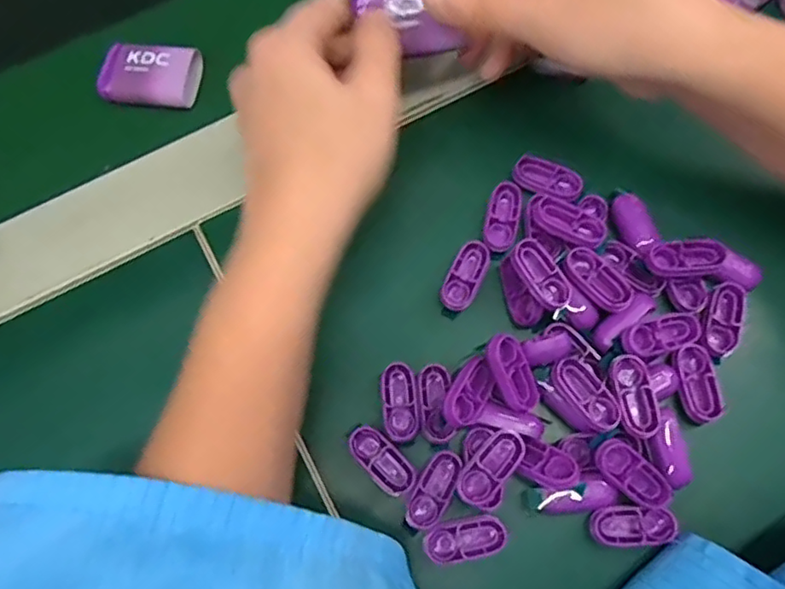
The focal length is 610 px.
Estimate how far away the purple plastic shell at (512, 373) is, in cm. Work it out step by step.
Edges: (496, 334), (528, 412)
Actual size ≈ 3.6 cm
Apparent size = √((528 − 496)² + (412 − 334)²) = 84 px
Depth = focal length × actual size / apparent size = 610 × 3.6 / 84 = 26.1 cm
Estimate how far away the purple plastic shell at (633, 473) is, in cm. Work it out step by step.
Edges: (598, 446), (667, 505)
Actual size ≈ 3.7 cm
Apparent size = √((667 − 598)² + (505 − 446)²) = 91 px
Depth = focal length × actual size / apparent size = 610 × 3.7 / 91 = 24.8 cm
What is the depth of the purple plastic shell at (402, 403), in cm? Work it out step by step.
Edges: (396, 362), (403, 444)
Actual size ≈ 3.6 cm
Apparent size = √((403 − 396)² + (444 − 362)²) = 82 px
Depth = focal length × actual size / apparent size = 610 × 3.6 / 82 = 26.8 cm
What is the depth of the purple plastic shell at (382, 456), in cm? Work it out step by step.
Edges: (353, 429), (408, 491)
Actual size ≈ 3.5 cm
Apparent size = √((408 − 353)² + (491 − 429)²) = 83 px
Depth = focal length × actual size / apparent size = 610 × 3.5 / 83 = 25.7 cm
